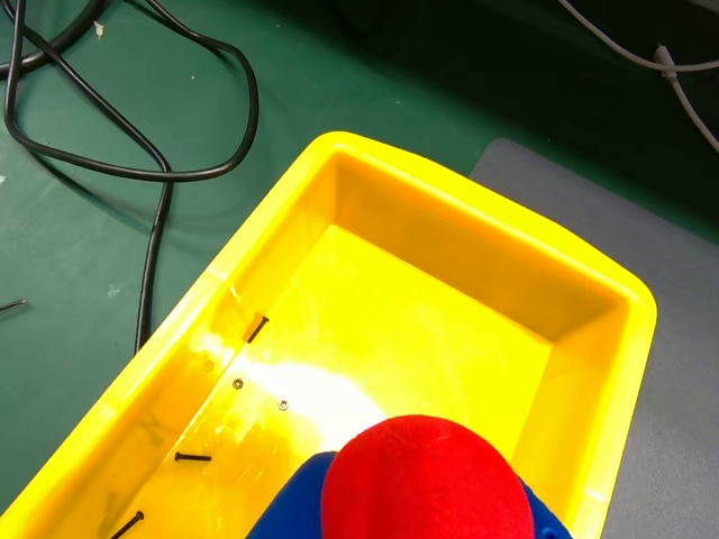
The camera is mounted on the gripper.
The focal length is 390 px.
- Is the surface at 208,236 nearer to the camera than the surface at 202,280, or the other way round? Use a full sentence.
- Weighing the surface at 202,280 against the surface at 208,236 for camera distance, the nearer is the surface at 202,280.
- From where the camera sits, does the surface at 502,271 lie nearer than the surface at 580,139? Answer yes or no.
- Yes
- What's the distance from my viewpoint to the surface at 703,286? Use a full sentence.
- The scene depth at the surface at 703,286 is 22.3 cm.
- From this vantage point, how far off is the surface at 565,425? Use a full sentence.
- The range from the camera to the surface at 565,425 is 15.4 cm.
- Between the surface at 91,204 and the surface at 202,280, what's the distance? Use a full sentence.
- The distance from the surface at 91,204 to the surface at 202,280 is 11.6 cm.
